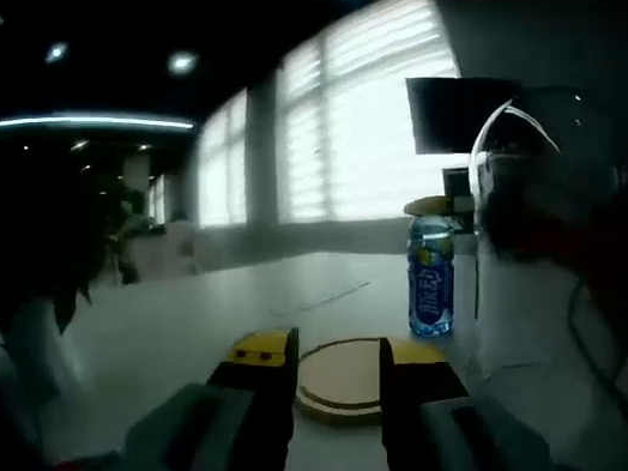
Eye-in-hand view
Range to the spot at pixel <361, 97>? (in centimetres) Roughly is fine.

169 centimetres

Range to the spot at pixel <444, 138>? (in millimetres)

929 millimetres

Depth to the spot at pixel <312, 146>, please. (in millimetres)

2065 millimetres

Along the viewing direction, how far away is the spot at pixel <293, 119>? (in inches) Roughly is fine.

88 inches

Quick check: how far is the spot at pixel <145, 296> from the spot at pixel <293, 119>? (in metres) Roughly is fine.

2.07 metres

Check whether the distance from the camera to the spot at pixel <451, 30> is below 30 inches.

no

